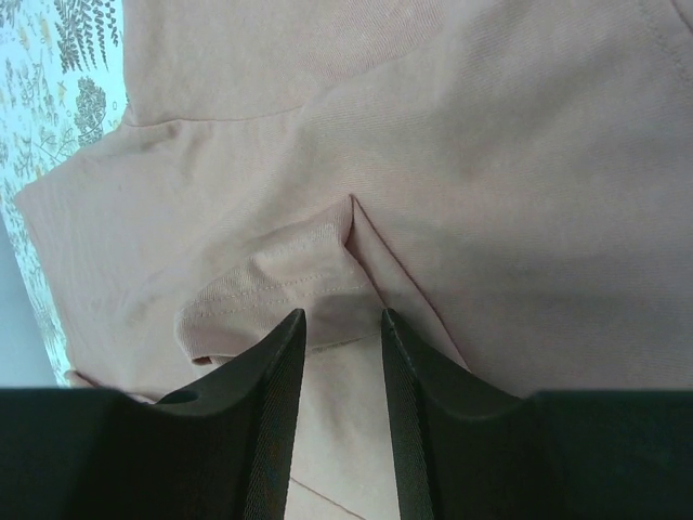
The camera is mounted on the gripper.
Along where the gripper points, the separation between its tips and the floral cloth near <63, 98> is 0.223 m.
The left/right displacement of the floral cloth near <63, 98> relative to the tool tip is 0.217 m to the left.
